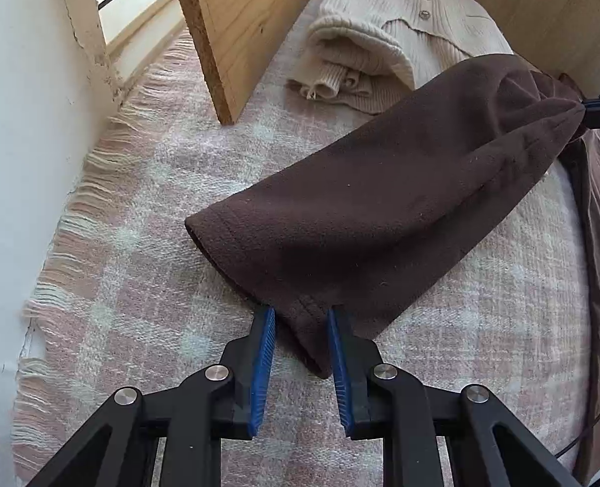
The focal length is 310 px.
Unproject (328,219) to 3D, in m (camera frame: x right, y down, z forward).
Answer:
(0.012, -0.010, 0.130)

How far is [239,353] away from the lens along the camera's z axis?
9.0 centimetres

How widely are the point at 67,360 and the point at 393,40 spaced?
0.801 ft

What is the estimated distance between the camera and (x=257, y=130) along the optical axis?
0.162 metres

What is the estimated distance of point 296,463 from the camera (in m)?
0.108

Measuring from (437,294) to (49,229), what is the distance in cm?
20.7

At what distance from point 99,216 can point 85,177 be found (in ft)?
0.090

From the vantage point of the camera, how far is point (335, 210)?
134mm

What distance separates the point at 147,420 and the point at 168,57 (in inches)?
8.53

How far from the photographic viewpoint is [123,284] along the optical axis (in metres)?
0.121

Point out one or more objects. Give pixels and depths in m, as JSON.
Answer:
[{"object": "pink checked blanket", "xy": [148, 294], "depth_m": 0.123}, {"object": "dark brown fleece garment", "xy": [381, 200], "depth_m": 0.138}]

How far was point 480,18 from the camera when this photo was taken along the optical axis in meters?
0.217

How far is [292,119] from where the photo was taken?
0.170m

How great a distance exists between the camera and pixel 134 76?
0.515ft

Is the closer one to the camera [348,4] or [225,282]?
[225,282]

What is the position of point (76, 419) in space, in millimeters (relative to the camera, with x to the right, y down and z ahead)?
(-103, 83, 94)

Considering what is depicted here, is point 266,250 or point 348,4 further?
point 348,4

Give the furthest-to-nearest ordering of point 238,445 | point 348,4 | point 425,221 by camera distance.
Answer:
point 348,4
point 425,221
point 238,445
